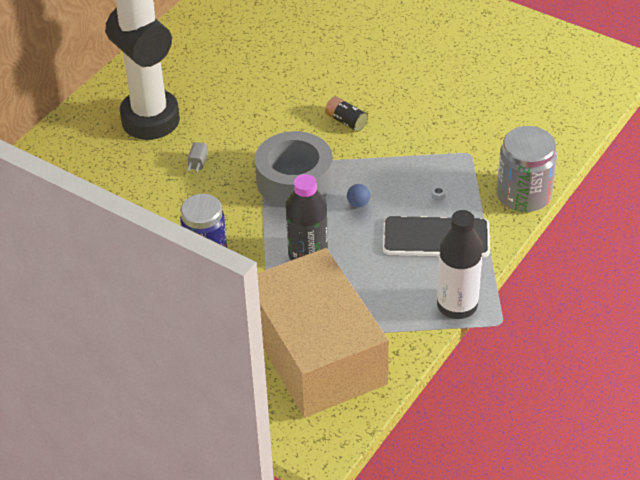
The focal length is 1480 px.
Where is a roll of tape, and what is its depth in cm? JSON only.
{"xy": [291, 153], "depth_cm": 222.6}
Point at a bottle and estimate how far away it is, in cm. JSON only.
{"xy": [306, 218], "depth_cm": 202.2}
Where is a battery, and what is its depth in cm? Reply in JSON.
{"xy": [346, 113], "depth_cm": 227.4}
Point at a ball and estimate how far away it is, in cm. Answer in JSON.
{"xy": [358, 195], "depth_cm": 214.8}
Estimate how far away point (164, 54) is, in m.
2.193
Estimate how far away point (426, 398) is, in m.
2.849
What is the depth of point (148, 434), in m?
1.670
